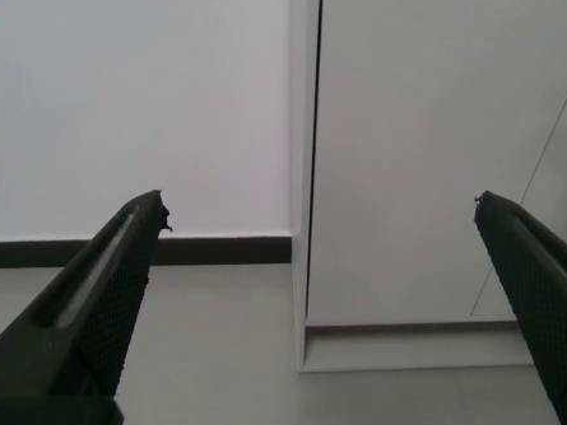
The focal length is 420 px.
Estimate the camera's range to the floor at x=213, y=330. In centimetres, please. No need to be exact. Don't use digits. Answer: Sixty-two centimetres.
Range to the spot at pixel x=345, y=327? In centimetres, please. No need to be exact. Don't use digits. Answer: Sixty centimetres.
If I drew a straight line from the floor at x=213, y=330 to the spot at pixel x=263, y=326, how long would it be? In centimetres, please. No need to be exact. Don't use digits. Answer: Seven centimetres.
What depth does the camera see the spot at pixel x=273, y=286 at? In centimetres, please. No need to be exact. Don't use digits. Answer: Sixty-seven centimetres.
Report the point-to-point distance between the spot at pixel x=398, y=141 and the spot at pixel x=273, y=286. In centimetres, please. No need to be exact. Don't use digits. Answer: Thirty-nine centimetres.
